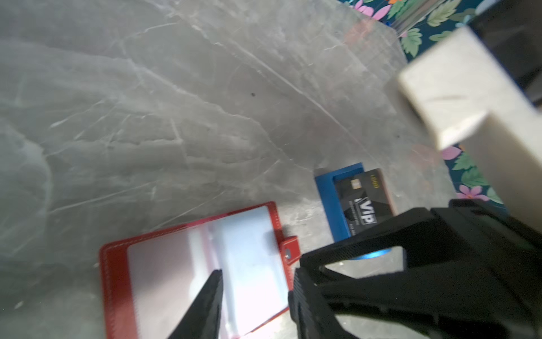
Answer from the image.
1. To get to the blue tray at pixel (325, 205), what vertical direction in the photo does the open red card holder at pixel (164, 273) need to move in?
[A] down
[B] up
[B] up
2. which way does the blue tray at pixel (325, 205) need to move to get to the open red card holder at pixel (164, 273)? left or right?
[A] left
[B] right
[A] left
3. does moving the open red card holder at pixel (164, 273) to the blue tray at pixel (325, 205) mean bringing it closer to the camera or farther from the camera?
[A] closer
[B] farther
[B] farther
